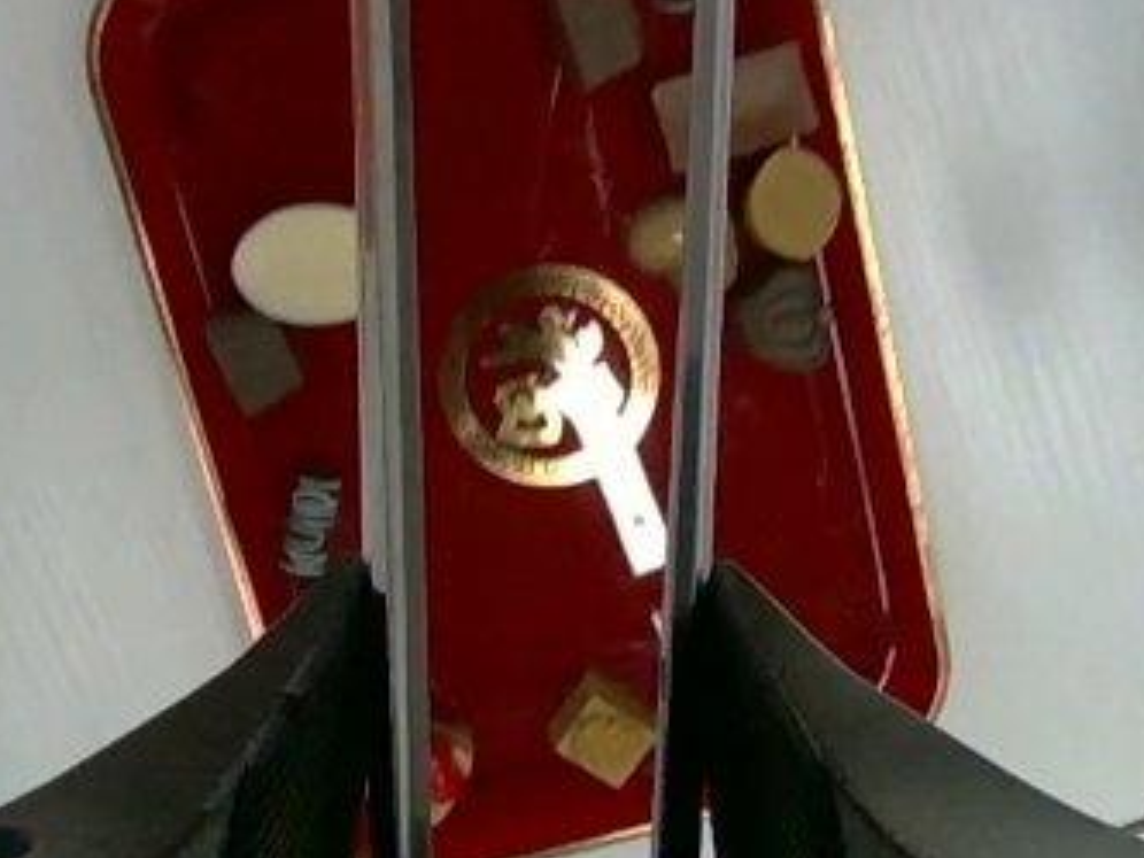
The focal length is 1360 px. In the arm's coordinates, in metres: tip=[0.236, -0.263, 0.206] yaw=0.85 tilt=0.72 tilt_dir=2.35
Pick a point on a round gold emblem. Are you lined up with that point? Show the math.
Round gold emblem: at (549, 377)
Where the gripper would land if lowered straight down: (491, 385)
Offset right in the image ≈ 0.014 m
Offset up in the image ≈ 0.002 m
Image right, in the arm's axes = (cos(yaw), sin(yaw)) = (cos(0.85), sin(0.85)) = (0.660, 0.751)
Image up, in the arm's axes = (-sin(yaw), cos(yaw)) = (-0.751, 0.660)
Move = offset right · image right + offset up · image up = 0.014 · (0.660, 0.751) + 0.002 · (-0.751, 0.660) = (0.008, 0.012) m
Target = tip + move = (0.236, -0.263) + (0.008, 0.012) = (0.244, -0.251) m
Distance to move = √(0.008² + 0.012²) = 0.014 m
Lined up (within 0.02 m)? 0.014 < 0.02, so yes
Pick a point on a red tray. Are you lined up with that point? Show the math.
Red tray: at (222, 32)
Where the gripper would land if lowered straight down: (491, 385)
Offset right in the image ≈ -0.064 m
Offset up in the image ≈ 0.085 m
Image right, in the arm's axes = (cos(yaw), sin(yaw)) = (cos(0.85), sin(0.85)) = (0.660, 0.751)
Image up, in the arm's axes = (-sin(yaw), cos(yaw)) = (-0.751, 0.660)
Move = offset right · image right + offset up · image up = -0.064 · (0.660, 0.751) + 0.085 · (-0.751, 0.660) = (-0.106, 0.008) m
Target = tip + move = (0.236, -0.263) + (-0.106, 0.008) = (0.130, -0.255) m
Distance to move = √((-0.106)² + 0.008²) = 0.106 m
Lined up (within 0.02 m)? 0.106 ≥ 0.02, so no
